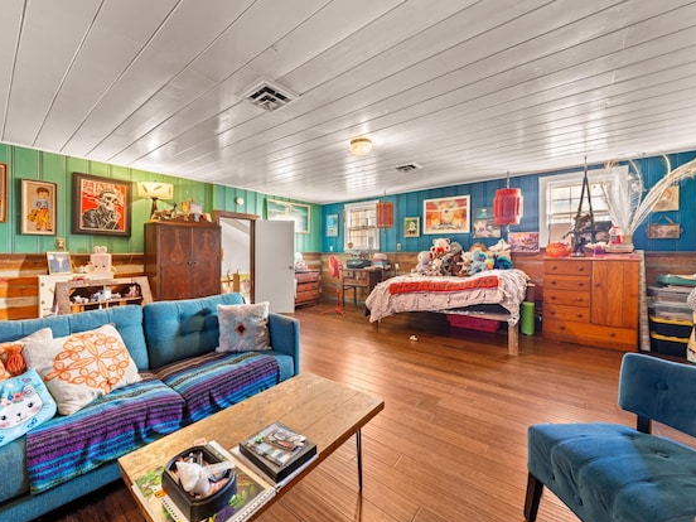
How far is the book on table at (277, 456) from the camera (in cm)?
112.7
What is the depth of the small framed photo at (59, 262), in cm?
358.0
